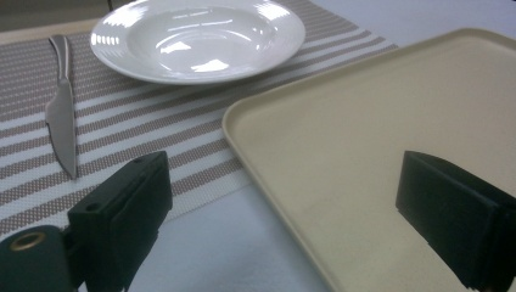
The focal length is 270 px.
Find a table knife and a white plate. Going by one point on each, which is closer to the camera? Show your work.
Table knife: at (60, 118), depth ≈ 21.6 cm
White plate: at (173, 41), depth ≈ 30.0 cm
Comparison: 21.6 < 30.0
Closer: table knife
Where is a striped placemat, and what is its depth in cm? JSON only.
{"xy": [140, 118], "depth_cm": 22.1}
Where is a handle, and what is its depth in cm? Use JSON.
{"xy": [57, 39], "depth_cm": 30.0}
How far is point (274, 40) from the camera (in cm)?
27.4
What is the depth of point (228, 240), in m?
0.156
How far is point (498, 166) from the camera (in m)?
0.201
